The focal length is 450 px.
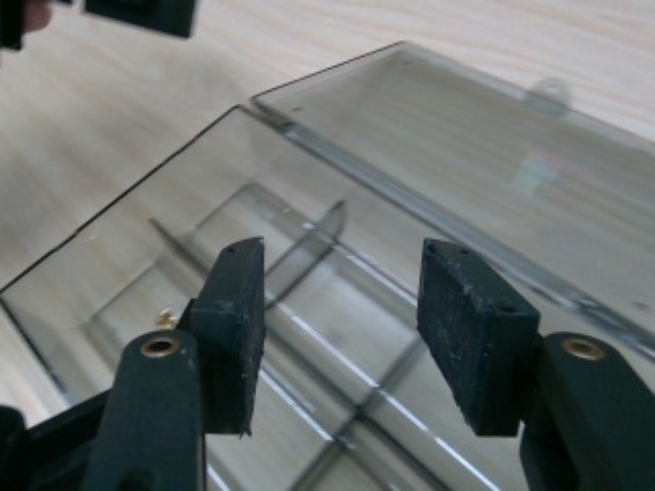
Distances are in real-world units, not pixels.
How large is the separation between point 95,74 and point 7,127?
66 mm

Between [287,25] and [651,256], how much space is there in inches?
9.78

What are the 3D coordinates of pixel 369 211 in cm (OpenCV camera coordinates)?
(2.0, -1.6, 21.2)

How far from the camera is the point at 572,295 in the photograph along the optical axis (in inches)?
7.18

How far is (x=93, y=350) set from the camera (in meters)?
0.188

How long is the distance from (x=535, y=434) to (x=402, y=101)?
21.1cm

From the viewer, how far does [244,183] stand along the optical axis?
229 mm

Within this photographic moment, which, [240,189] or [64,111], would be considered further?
[64,111]

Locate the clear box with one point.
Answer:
[76,277]

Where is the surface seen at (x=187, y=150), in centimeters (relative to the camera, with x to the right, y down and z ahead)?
(-7.8, -5.3, 24.5)

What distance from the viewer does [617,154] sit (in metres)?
0.218

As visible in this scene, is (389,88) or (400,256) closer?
(400,256)

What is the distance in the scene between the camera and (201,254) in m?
0.208

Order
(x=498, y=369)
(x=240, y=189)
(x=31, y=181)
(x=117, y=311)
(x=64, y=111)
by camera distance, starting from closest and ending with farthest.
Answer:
(x=498, y=369) < (x=117, y=311) < (x=240, y=189) < (x=31, y=181) < (x=64, y=111)

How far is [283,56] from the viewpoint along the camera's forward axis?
0.927 ft

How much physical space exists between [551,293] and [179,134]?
208 mm

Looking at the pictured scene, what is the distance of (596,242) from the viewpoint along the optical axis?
194 mm

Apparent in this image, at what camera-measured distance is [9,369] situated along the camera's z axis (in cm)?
18.8
